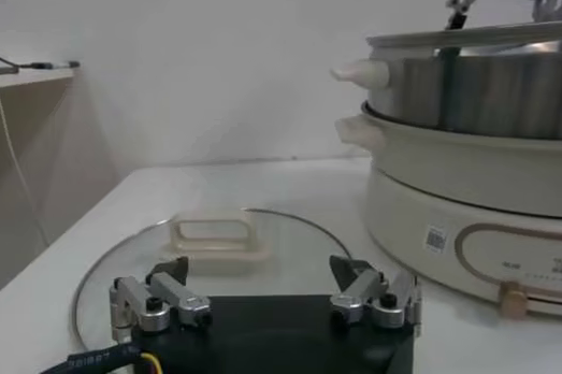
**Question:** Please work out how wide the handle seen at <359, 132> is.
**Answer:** 3.1 centimetres wide.

